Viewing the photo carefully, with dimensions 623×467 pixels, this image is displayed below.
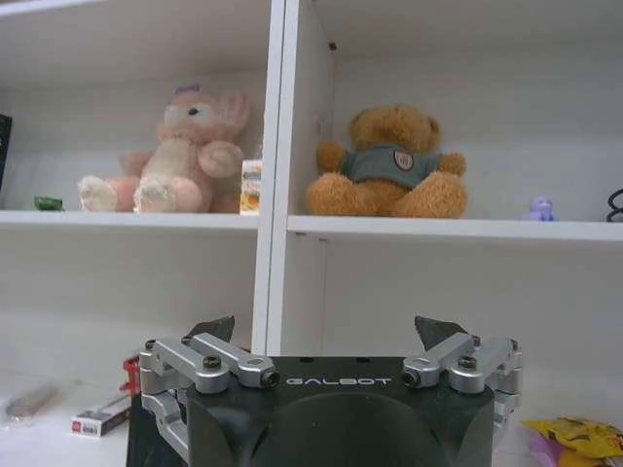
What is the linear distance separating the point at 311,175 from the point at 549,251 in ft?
1.301

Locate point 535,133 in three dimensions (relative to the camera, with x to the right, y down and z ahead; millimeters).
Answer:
(379, -170, 624)

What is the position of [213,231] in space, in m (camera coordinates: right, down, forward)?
(-0.137, -0.008, 0.562)

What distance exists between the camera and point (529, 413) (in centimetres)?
59.7

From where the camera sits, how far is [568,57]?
24.30 inches

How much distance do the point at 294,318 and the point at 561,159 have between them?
19.69 inches

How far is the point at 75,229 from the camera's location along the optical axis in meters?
0.695

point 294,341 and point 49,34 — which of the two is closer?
point 294,341

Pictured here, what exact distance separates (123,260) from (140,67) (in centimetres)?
40.3

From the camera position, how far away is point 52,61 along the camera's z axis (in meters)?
0.766

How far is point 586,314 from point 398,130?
0.407 metres

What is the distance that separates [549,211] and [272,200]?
0.349 m

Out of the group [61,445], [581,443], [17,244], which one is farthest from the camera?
[17,244]

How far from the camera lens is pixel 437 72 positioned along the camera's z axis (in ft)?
2.200

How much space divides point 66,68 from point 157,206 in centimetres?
49.1

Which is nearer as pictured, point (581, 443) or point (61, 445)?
point (581, 443)

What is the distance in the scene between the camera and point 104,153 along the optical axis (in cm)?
84.5

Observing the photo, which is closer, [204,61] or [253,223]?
[253,223]

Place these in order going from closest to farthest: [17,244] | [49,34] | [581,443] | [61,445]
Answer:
[581,443]
[61,445]
[49,34]
[17,244]

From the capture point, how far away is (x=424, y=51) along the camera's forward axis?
2.189ft

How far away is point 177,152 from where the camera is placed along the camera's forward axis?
2.140 feet

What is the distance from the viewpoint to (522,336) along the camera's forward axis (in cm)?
60.5

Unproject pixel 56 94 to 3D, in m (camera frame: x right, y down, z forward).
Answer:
(-0.591, -0.336, 0.892)
